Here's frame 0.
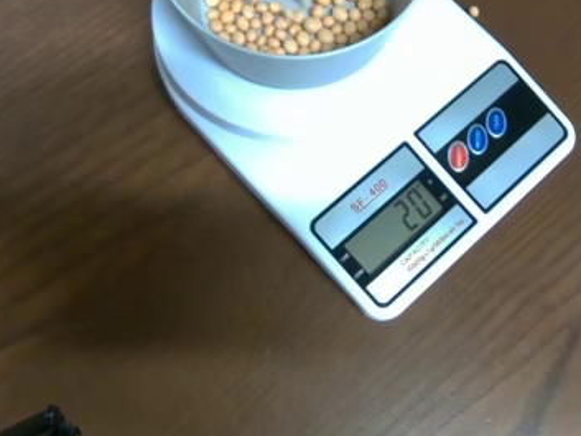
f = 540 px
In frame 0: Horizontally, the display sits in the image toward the right.
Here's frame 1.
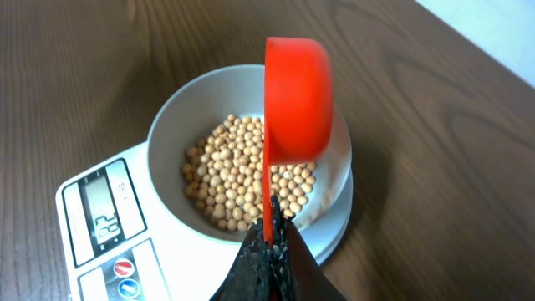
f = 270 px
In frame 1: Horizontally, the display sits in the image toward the left.
